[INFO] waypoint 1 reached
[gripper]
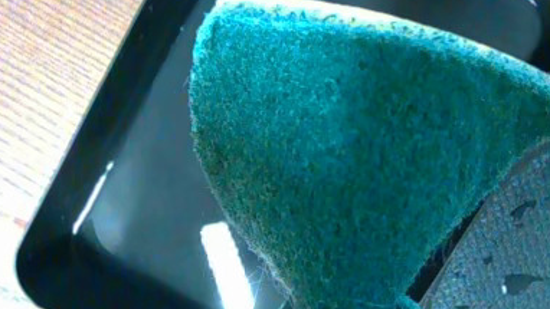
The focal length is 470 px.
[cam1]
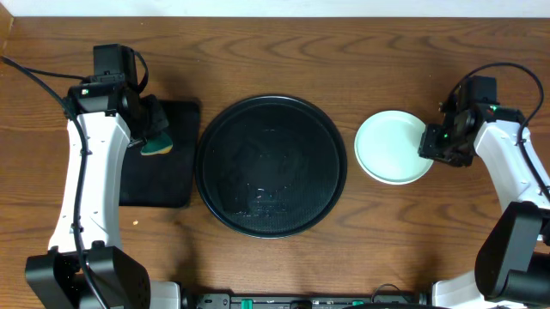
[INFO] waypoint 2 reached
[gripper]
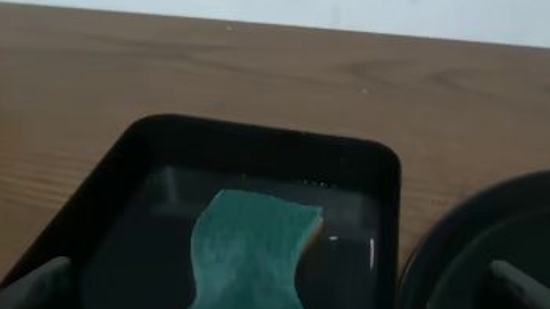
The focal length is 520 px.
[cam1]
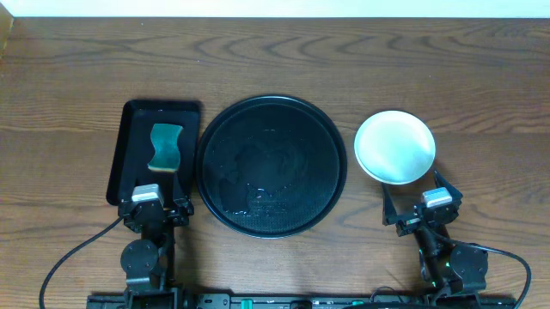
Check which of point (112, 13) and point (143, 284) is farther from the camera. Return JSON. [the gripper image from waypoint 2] {"answer": "point (112, 13)"}
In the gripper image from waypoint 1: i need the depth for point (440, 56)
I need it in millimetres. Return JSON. {"answer_mm": 61}
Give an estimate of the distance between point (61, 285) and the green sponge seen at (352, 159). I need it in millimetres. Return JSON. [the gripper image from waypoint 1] {"answer_mm": 248}
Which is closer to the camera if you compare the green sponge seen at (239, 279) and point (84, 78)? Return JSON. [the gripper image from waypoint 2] {"answer": "green sponge seen at (239, 279)"}
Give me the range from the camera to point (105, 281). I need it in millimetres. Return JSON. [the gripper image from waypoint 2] {"answer_mm": 307}
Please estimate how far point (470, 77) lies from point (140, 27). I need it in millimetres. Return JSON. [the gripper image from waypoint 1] {"answer_mm": 209}
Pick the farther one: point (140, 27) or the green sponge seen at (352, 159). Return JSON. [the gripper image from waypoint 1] {"answer": "point (140, 27)"}
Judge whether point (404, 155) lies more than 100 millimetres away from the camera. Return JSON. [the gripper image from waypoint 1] {"answer": false}
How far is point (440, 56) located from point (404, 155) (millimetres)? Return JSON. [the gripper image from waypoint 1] {"answer_mm": 14}
